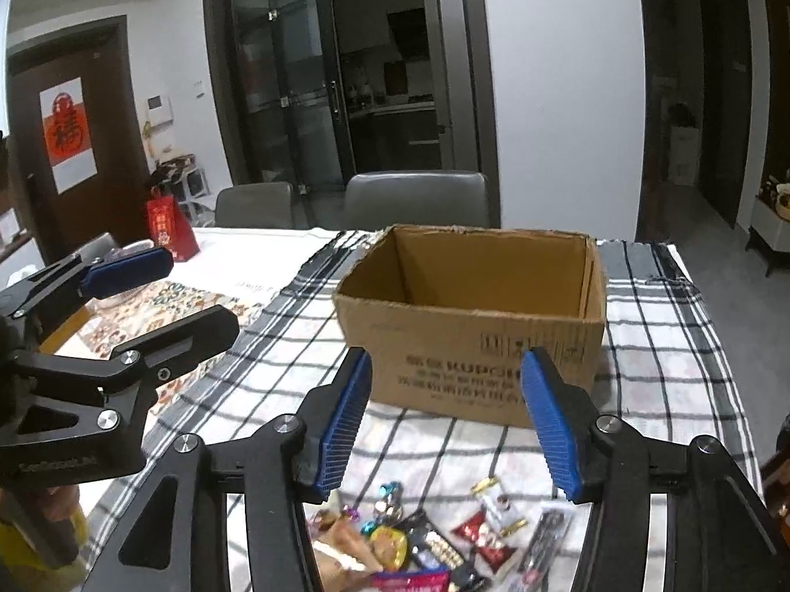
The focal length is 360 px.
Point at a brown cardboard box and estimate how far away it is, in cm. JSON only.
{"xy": [413, 281], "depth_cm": 45.5}
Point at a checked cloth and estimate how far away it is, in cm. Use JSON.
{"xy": [666, 375], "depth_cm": 35.4}
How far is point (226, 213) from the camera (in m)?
0.98
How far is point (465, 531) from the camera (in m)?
0.23
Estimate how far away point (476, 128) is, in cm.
145.2
